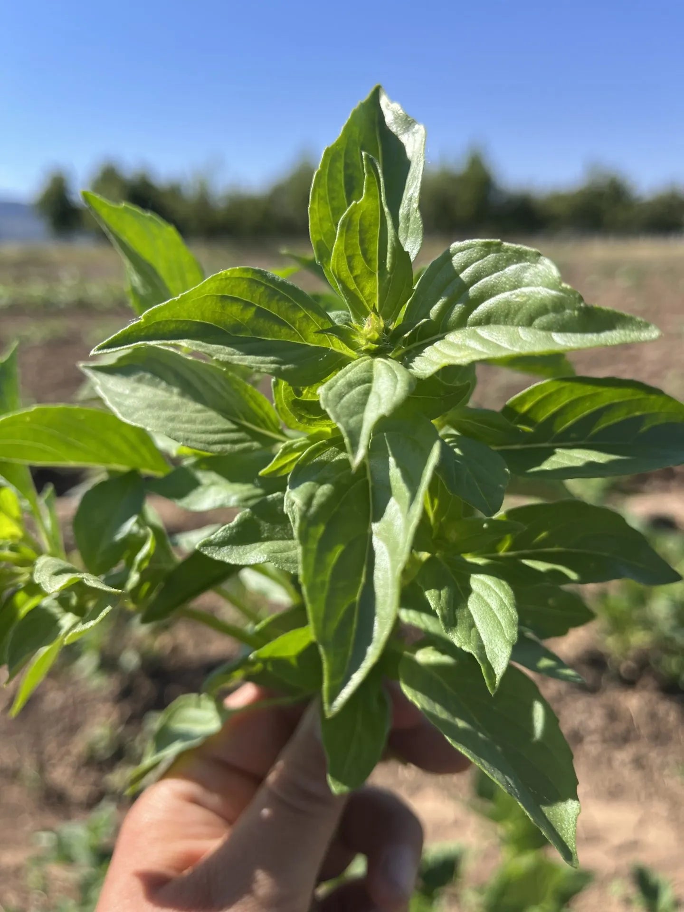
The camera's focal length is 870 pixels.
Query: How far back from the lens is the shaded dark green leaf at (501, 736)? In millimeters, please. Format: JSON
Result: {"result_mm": 174}
